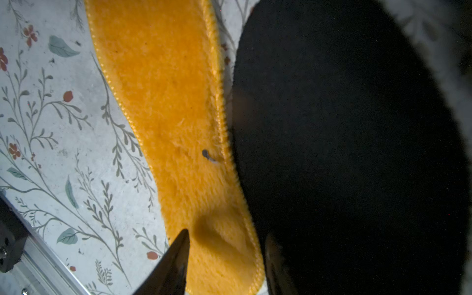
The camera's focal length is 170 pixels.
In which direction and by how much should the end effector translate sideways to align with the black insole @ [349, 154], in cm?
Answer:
5.4 right
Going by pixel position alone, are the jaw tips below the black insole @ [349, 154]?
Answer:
yes
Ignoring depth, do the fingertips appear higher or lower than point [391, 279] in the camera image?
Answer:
higher
